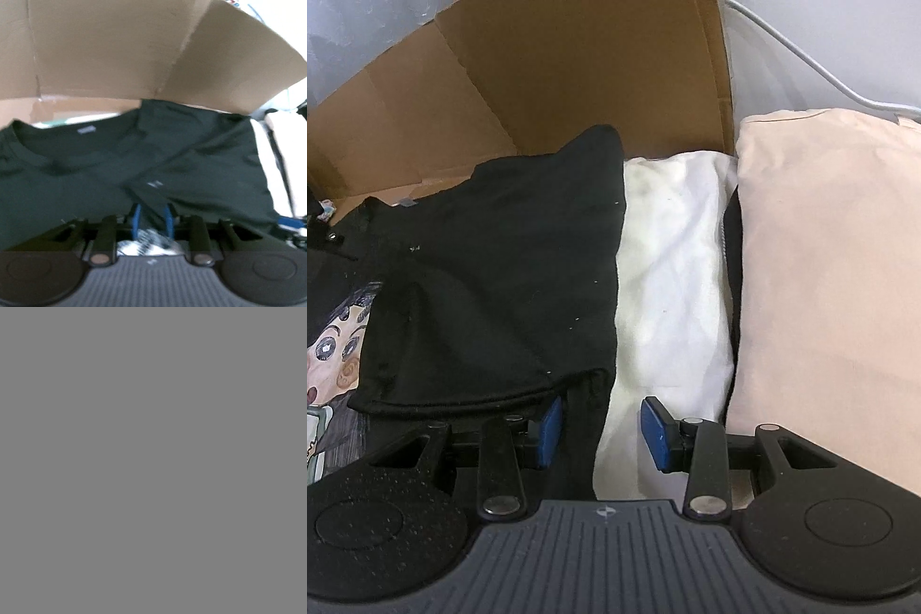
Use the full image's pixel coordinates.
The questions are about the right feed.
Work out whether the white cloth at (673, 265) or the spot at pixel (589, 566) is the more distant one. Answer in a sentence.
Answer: The white cloth at (673, 265) is the more distant one.
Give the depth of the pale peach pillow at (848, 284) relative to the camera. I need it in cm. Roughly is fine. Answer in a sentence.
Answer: Its depth is about 13 cm.
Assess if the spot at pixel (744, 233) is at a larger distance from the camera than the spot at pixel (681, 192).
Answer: Nope.
